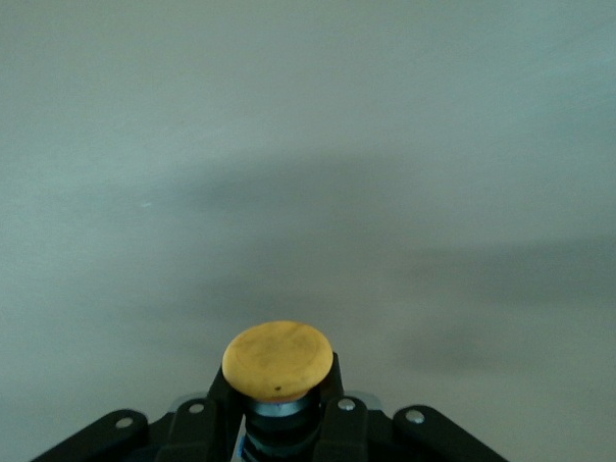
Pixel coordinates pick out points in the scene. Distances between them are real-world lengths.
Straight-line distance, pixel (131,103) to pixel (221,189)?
3.2 inches.
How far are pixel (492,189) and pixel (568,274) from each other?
2.5 inches.
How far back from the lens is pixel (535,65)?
7.8 inches.
